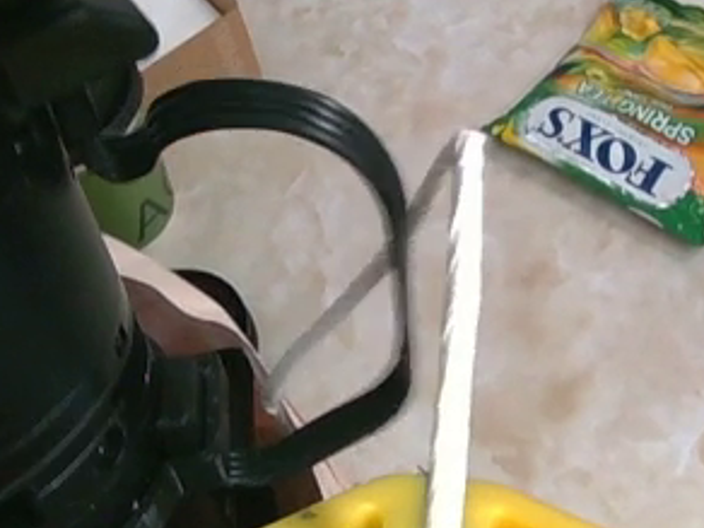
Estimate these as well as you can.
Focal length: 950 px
1. Pixel (611, 442) vs pixel (507, 235): is the first one nearer the camera? (yes/no)
Yes
2. Is the separation between pixel (213, 13) and the camera under 40 centimeters? (yes/no)
No
3. What's the distance between pixel (360, 478) and pixel (587, 278)?
~15.2 centimeters
4. Camera-to-pixel (102, 471) range?
~13.5 centimeters
5. From the camera, how far is pixel (360, 478)?
~44.8 centimeters
6. In this picture, how far from the camera is pixel (644, 3)?
~55.2 centimeters
7. Tell me how far into the scene pixel (587, 278) sits, measured from the camera.
~48.4 centimeters
